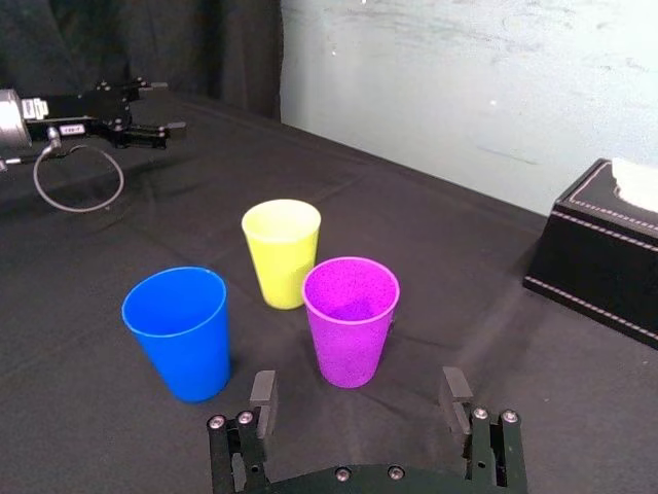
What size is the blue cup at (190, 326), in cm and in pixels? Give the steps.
Real size: about 9.1 cm
Endpoints: (156, 274), (226, 380)
Size in pixels = sqrt((226 - 156)^2 + (380 - 274)^2) = 127 px
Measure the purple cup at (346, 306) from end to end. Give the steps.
Real size: about 9.3 cm
Endpoints: (325, 378), (361, 258)
Size in pixels = sqrt((361 - 325)^2 + (378 - 258)^2) = 125 px
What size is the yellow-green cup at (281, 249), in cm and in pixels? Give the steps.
Real size: about 9.6 cm
Endpoints: (281, 200), (281, 308)
Size in pixels = 308 - 200 = 108 px
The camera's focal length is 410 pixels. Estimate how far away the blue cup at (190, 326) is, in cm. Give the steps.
Depth = focal length * real size / size in pixels = 410 * 9.1 / 127 = 29.4 cm
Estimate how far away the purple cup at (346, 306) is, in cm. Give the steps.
Depth = focal length * real size / size in pixels = 410 * 9.3 / 125 = 30.5 cm
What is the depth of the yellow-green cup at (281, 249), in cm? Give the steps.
Depth = focal length * real size / size in pixels = 410 * 9.6 / 108 = 36.4 cm
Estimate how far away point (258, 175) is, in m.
0.581
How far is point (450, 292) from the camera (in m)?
0.388
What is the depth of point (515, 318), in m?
0.361
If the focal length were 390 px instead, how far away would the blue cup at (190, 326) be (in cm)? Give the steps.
Depth = focal length * real size / size in pixels = 390 * 9.1 / 127 = 27.9 cm
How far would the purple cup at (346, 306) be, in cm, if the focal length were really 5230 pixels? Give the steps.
Depth = focal length * real size / size in pixels = 5230 * 9.3 / 125 = 389.1 cm
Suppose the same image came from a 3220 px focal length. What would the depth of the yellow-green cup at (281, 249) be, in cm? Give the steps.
Depth = focal length * real size / size in pixels = 3220 * 9.6 / 108 = 286.2 cm
